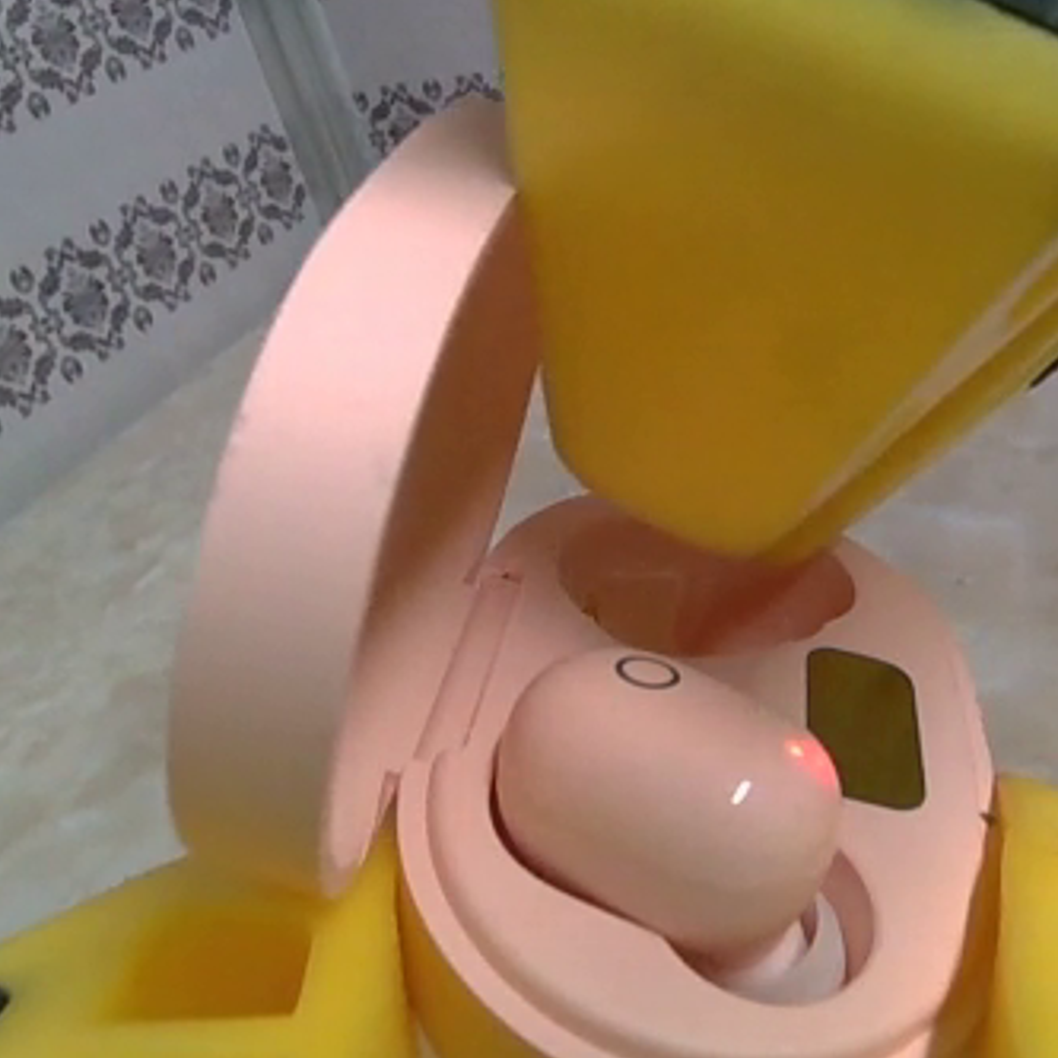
Q: After a horizontal flip of the picture, which one should I tell a viewer is the leftmost, the seated pink earbud at (656, 792) or the lid?
A: the seated pink earbud
Q: In a mirrored, selfie-style preview of this shot, which way from the lid is the seated pink earbud at (656, 792): right or left?
A: left
